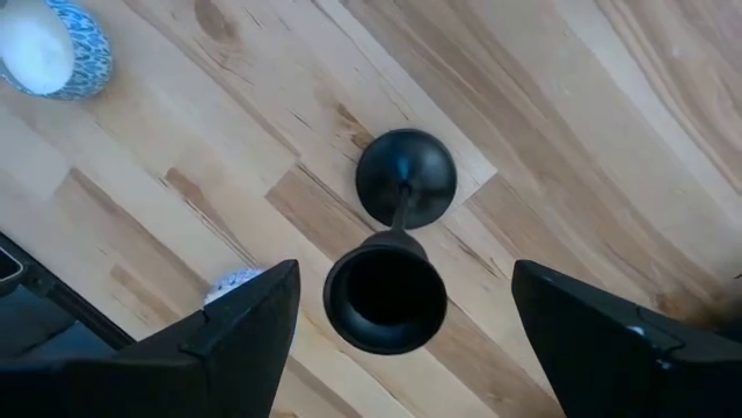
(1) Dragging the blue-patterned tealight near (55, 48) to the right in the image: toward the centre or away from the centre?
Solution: toward the centre
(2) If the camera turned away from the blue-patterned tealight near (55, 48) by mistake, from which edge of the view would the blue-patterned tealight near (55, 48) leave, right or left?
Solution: left
